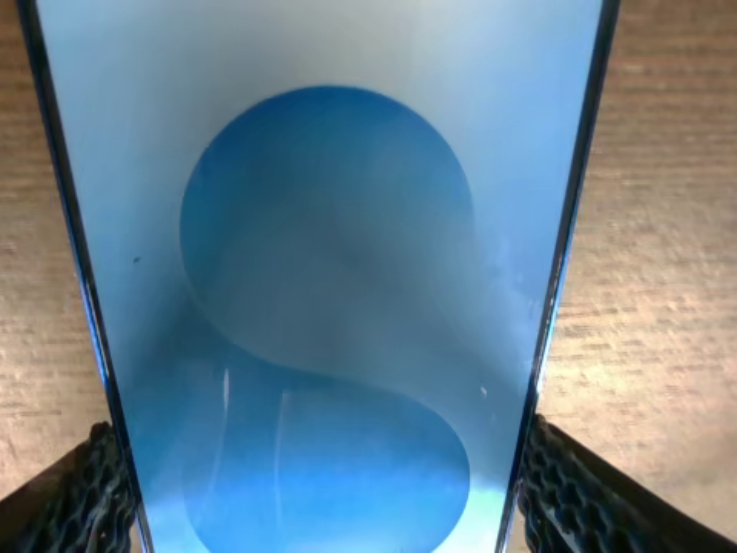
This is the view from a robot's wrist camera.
1. If I'm the end effector, what's the offset to the phone seen at (329, 277) from my fingertips in m? Leave out the unit. Use signs: + is left and down and forward.
(0.000, -0.038, 0.000)
